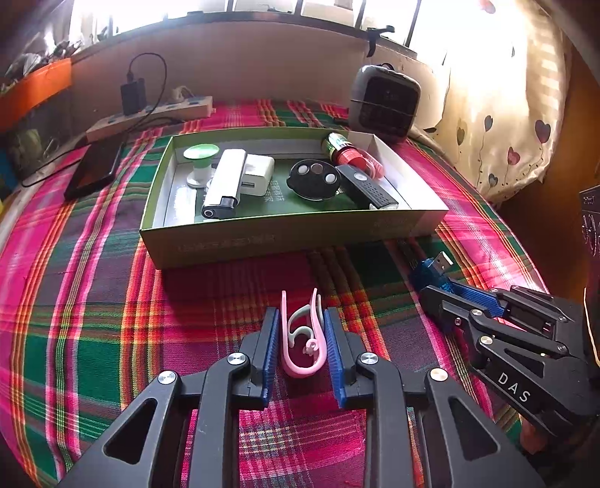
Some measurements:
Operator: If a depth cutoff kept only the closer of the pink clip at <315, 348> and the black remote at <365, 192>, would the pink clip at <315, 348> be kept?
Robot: yes
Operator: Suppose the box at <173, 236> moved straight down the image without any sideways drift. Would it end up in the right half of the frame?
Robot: no
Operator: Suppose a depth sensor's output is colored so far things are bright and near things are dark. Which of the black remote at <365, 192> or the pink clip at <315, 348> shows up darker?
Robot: the pink clip
